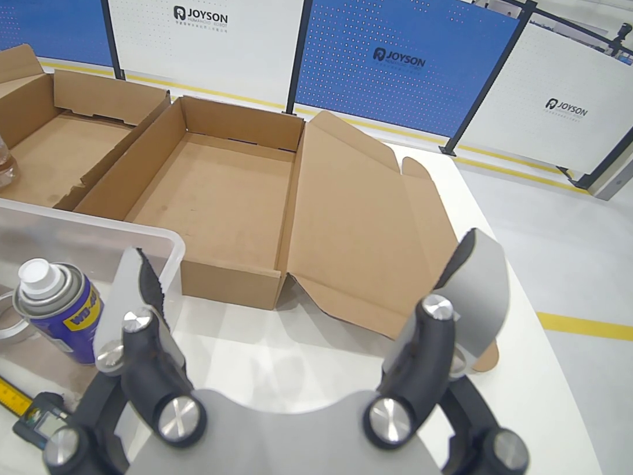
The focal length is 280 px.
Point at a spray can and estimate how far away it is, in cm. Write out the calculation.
Location: (62, 309)
Edge pixels: (41, 334), (88, 278)
Span in the image = sqrt((88 - 41)^2 + (334 - 278)^2) = 73 px
Real span: about 4.8 cm
Depth = focal length * real span / span in the image = 280 * 4.8 / 73 = 18.4 cm
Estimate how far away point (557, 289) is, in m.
1.48
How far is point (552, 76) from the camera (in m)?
1.92
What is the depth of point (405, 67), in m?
2.05
